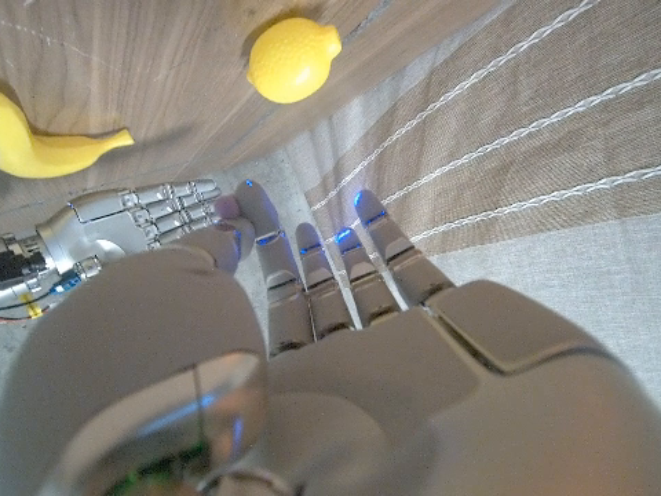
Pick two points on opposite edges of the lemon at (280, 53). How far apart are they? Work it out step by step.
True size ≈ 6.2 cm
Edge pixels: (254, 41), (328, 76)
Size in pixels = √((328 - 254)² + (76 - 41)²) = 82 px
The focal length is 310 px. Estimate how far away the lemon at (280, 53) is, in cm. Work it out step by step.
Distance from the camera = focal length × true size / size in pixels = 310 × 6.2 / 82 = 23.4 cm
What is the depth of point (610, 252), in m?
0.440
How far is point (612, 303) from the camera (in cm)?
46.3
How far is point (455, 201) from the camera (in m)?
0.591
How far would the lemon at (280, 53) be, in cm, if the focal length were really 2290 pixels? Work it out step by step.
Distance from the camera = focal length × true size / size in pixels = 2290 × 6.2 / 82 = 173.1 cm
